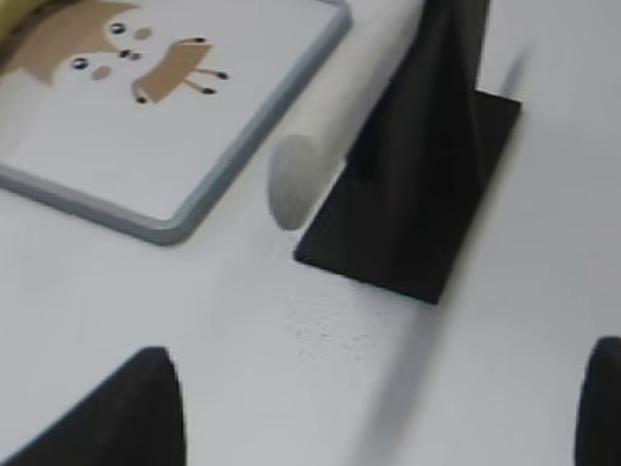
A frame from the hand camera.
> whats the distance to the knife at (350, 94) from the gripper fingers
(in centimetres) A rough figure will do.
18 cm
